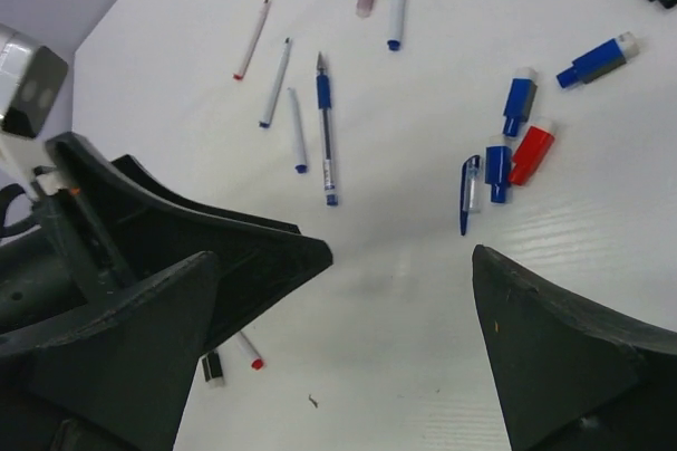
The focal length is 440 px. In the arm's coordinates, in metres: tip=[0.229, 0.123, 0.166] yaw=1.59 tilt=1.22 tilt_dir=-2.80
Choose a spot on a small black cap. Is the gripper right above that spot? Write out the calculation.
Small black cap: at (212, 367)
Going straight down, the gripper lands at: (514, 277)
Offset right in the picture ~ -0.297 m
Offset up in the picture ~ -0.073 m
Picture right, in the arm's axes = (cos(yaw), sin(yaw)) = (cos(1.59), sin(1.59)) = (-0.019, 1.000)
Picture up, in the arm's axes = (-sin(yaw), cos(yaw)) = (-1.000, -0.019)
Move = offset right * picture right + offset up * picture up = -0.297 * (-0.019, 1.000) + (-0.073) * (-1.000, -0.019) = (0.079, -0.296) m
Target = tip + move = (0.229, 0.123) + (0.079, -0.296) = (0.308, -0.173) m
Distance to move = sqrt(0.079**2 + (-0.296)**2) = 0.306 m
Lined up (within 0.02 m)? 0.306 >= 0.02, so no
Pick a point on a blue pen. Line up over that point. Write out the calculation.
Blue pen: at (325, 127)
Going straight down, the gripper lands at: (514, 277)
Offset right in the picture ~ -0.144 m
Offset up in the picture ~ 0.129 m
Picture right, in the arm's axes = (cos(yaw), sin(yaw)) = (cos(1.59), sin(1.59)) = (-0.019, 1.000)
Picture up, in the arm's axes = (-sin(yaw), cos(yaw)) = (-1.000, -0.019)
Move = offset right * picture right + offset up * picture up = -0.144 * (-0.019, 1.000) + 0.129 * (-1.000, -0.019) = (-0.126, -0.146) m
Target = tip + move = (0.229, 0.123) + (-0.126, -0.146) = (0.103, -0.023) m
Distance to move = sqrt((-0.126)**2 + (-0.146)**2) = 0.193 m
Lined up before the move (within 0.02 m)? 0.193 >= 0.02, so no
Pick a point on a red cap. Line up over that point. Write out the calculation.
Red cap: at (532, 152)
Going straight down, the gripper lands at: (514, 277)
Offset right in the picture ~ 0.022 m
Offset up in the picture ~ 0.068 m
Picture right, in the arm's axes = (cos(yaw), sin(yaw)) = (cos(1.59), sin(1.59)) = (-0.019, 1.000)
Picture up, in the arm's axes = (-sin(yaw), cos(yaw)) = (-1.000, -0.019)
Move = offset right * picture right + offset up * picture up = 0.022 * (-0.019, 1.000) + 0.068 * (-1.000, -0.019) = (-0.068, 0.021) m
Target = tip + move = (0.229, 0.123) + (-0.068, 0.021) = (0.161, 0.144) m
Distance to move = sqrt((-0.068)**2 + 0.021**2) = 0.071 m
Lined up before the move (within 0.02 m)? 0.071 >= 0.02, so no
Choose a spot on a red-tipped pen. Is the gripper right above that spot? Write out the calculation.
Red-tipped pen: at (248, 351)
Going straight down, the gripper lands at: (514, 277)
Offset right in the picture ~ -0.249 m
Offset up in the picture ~ -0.055 m
Picture right, in the arm's axes = (cos(yaw), sin(yaw)) = (cos(1.59), sin(1.59)) = (-0.019, 1.000)
Picture up, in the arm's axes = (-sin(yaw), cos(yaw)) = (-1.000, -0.019)
Move = offset right * picture right + offset up * picture up = -0.249 * (-0.019, 1.000) + (-0.055) * (-1.000, -0.019) = (0.060, -0.248) m
Target = tip + move = (0.229, 0.123) + (0.060, -0.248) = (0.289, -0.125) m
Distance to move = sqrt(0.060**2 + (-0.248)**2) = 0.255 m
Lined up (within 0.02 m)? 0.255 >= 0.02, so no
